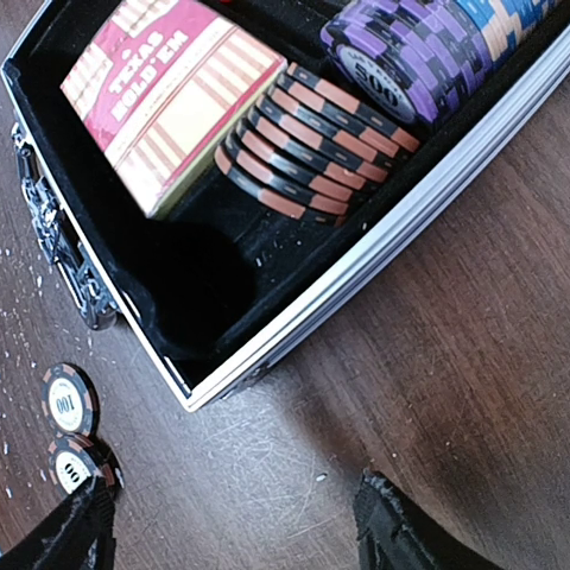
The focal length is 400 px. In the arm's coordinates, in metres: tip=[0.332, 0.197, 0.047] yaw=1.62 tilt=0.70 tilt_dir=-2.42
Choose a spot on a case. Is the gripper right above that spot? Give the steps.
Case: pixel (220, 285)
Going straight down, the gripper lands at: (286, 456)
Gap right in the image: about -0.017 m
Gap up in the image: about 0.058 m
Image right, in the arm's axes = (cos(yaw), sin(yaw)) = (cos(1.62), sin(1.62)) = (-0.049, 0.999)
Image up, in the arm's axes = (-sin(yaw), cos(yaw)) = (-0.999, -0.049)
Move = gap right * image right + gap up * image up = -0.017 * (-0.049, 0.999) + 0.058 * (-0.999, -0.049) = (-0.057, -0.020) m
Target = tip + move = (0.332, 0.197) + (-0.057, -0.020) = (0.275, 0.177) m
Distance to move = sqrt((-0.057)^2 + (-0.020)^2) = 0.060 m
Lined up (within 0.02 m)? 0.060 >= 0.02, so no
